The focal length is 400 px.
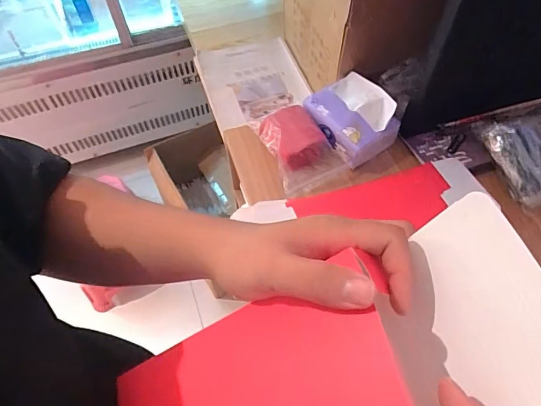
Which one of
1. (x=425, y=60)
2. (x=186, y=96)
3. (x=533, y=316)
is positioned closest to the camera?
(x=533, y=316)

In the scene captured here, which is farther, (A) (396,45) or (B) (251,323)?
(A) (396,45)

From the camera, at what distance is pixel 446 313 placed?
0.725 ft

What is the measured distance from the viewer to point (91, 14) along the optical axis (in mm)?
1436

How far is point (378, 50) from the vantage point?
650 millimetres

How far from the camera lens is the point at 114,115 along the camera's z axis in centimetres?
137.7

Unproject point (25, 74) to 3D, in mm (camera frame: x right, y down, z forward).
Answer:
(-688, -365, 1161)

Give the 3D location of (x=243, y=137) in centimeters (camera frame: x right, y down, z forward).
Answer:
(-4.5, -11.6, 70.3)

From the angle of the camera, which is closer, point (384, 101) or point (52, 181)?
point (52, 181)

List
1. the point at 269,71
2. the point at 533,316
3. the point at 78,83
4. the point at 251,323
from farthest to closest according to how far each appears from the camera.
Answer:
the point at 78,83, the point at 269,71, the point at 251,323, the point at 533,316

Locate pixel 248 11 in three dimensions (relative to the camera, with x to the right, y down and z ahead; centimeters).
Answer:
(-5.3, -48.2, 100.0)

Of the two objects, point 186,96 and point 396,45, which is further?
point 186,96

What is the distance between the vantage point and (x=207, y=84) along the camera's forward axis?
84.4cm

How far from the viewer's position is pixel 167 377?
0.827ft

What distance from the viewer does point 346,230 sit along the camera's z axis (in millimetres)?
221

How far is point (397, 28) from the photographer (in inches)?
23.35

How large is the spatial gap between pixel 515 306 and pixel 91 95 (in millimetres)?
1342

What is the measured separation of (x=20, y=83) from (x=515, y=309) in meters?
1.356

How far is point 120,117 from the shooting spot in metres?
1.388

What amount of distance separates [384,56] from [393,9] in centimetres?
11.6

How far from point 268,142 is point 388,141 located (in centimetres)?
19.7

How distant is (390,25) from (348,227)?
480 millimetres

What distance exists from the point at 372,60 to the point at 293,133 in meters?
0.198
